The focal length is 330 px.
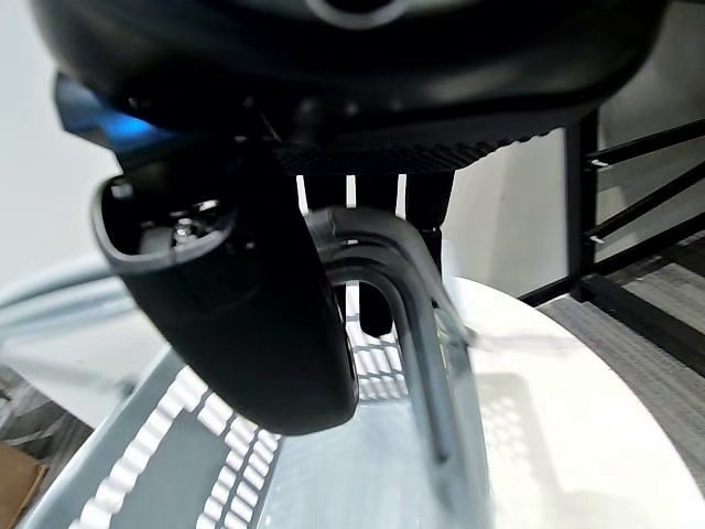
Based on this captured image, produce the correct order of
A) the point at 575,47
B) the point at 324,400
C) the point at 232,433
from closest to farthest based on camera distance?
the point at 575,47, the point at 324,400, the point at 232,433

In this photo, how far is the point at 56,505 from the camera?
201 mm

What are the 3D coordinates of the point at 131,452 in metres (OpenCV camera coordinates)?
(-0.165, 0.134, 0.250)

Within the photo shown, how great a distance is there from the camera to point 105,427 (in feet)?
0.789

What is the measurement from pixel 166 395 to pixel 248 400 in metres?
0.256

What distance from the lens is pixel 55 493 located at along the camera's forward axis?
204 millimetres

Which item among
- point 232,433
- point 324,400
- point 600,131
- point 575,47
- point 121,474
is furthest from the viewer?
point 600,131

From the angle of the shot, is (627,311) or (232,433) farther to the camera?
(627,311)

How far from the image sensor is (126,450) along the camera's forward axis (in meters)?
0.247

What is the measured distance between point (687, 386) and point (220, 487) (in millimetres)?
846

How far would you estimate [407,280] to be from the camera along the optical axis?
0.289ft

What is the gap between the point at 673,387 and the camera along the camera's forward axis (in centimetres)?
64.4

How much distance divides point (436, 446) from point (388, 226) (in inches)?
3.88

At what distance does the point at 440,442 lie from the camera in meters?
0.132

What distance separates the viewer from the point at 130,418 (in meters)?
0.254

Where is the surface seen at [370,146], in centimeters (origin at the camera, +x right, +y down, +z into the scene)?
(0.4, -2.4, 6.1)

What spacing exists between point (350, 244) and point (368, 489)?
0.339 m

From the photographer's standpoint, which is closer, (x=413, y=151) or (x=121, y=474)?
(x=413, y=151)

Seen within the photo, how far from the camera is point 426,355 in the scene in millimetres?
96

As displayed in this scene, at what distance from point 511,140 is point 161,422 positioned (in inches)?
12.56

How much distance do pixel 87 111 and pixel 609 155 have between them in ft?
2.933

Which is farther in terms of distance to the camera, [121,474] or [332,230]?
[121,474]

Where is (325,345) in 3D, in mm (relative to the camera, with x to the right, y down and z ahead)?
(-5, 15, 71)
